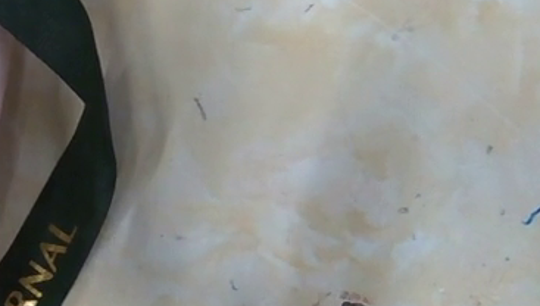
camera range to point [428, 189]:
191 mm
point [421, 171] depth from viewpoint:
192 mm
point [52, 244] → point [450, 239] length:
118 mm
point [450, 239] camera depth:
189 mm
